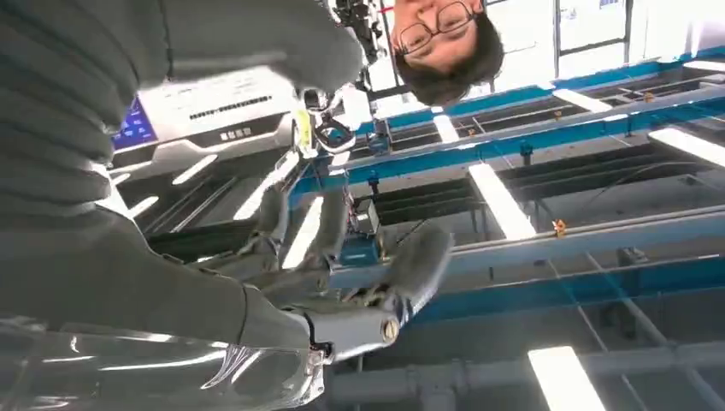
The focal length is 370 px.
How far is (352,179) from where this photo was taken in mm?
5020

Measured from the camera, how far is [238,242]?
13.219 ft
